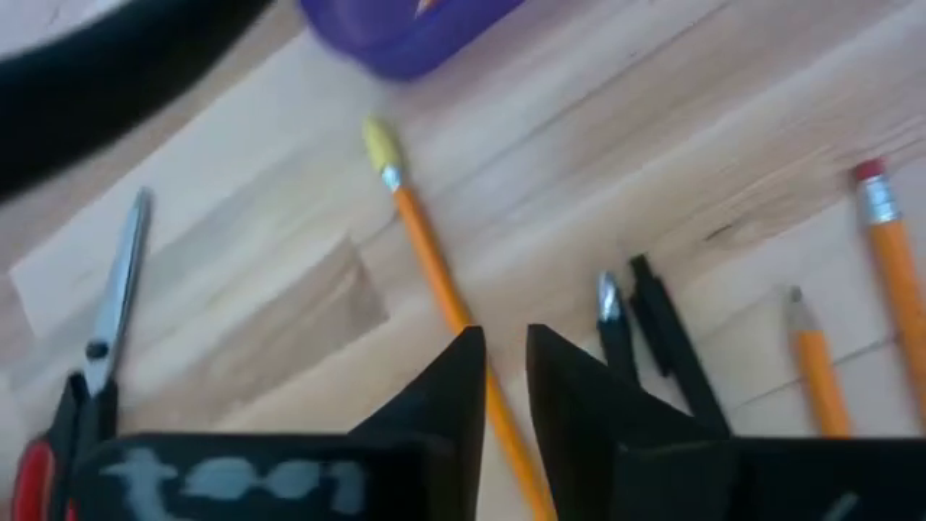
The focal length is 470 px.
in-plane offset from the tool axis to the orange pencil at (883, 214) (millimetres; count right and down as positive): (122, -20)
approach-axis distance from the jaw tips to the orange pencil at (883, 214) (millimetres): 48
